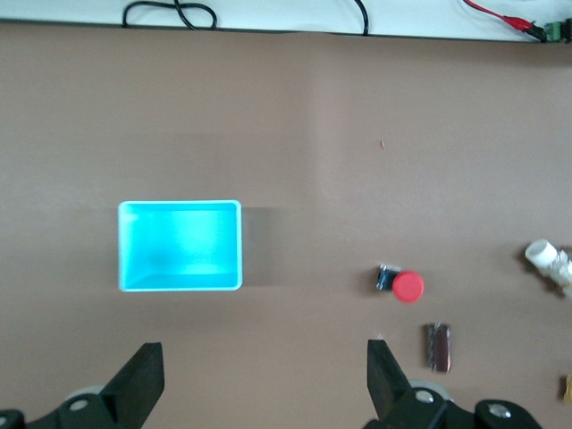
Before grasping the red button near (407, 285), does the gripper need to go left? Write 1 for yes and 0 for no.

0

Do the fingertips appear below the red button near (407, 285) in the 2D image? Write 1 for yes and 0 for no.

1.

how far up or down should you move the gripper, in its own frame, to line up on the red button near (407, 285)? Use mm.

Down by 41 mm.

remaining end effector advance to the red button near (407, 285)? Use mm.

250 mm.

